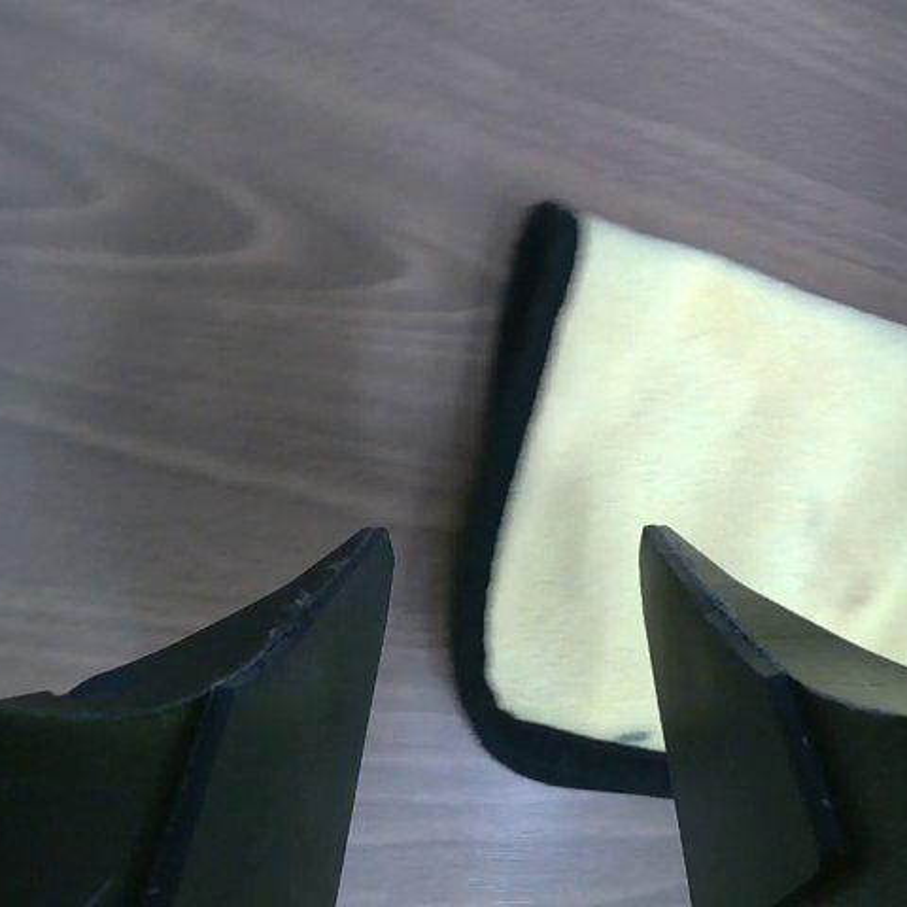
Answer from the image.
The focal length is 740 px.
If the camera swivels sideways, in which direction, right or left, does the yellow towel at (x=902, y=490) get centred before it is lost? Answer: Right
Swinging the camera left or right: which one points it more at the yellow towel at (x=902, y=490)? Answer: Right
